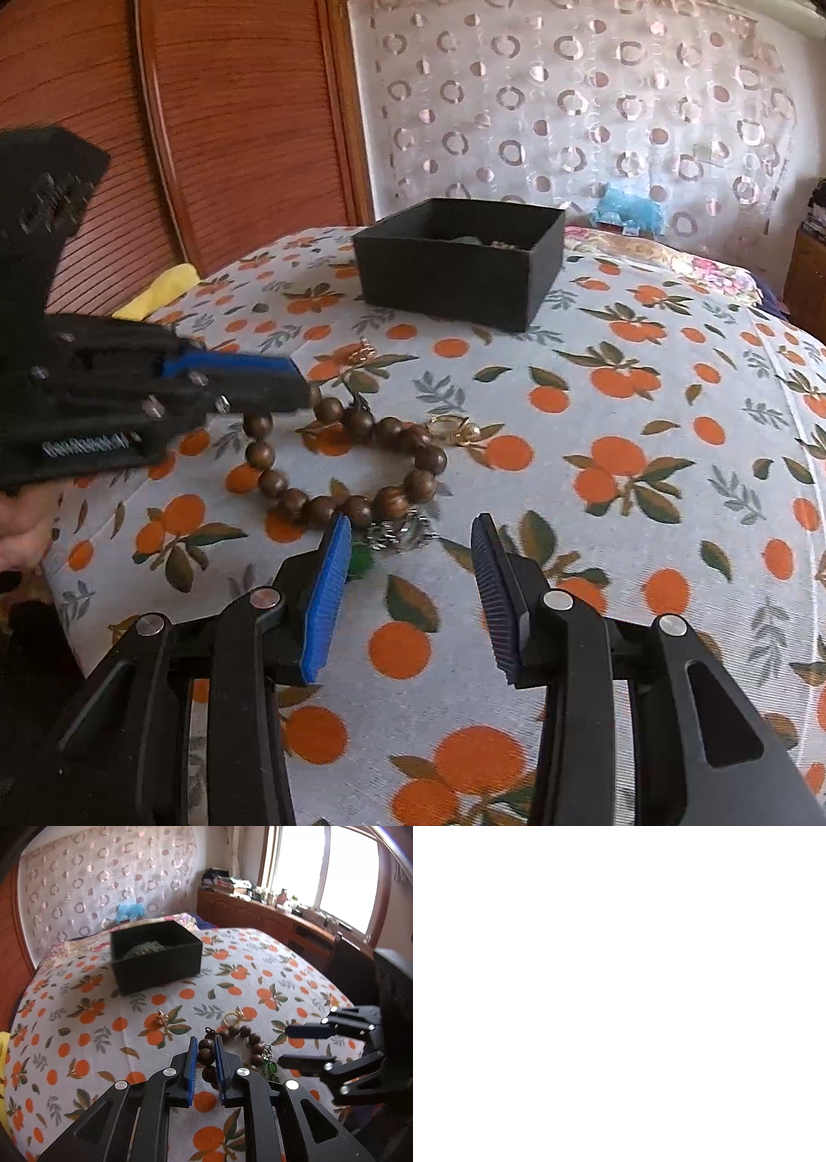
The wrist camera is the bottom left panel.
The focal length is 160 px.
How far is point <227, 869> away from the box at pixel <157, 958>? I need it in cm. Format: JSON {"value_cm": 231.9}
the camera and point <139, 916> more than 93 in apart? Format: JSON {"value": false}
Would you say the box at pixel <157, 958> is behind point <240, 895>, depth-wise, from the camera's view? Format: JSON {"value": false}
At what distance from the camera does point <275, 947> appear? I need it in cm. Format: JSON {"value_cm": 38.1}
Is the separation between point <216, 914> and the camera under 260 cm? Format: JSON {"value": true}
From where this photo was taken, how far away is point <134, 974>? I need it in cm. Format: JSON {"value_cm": 18.8}
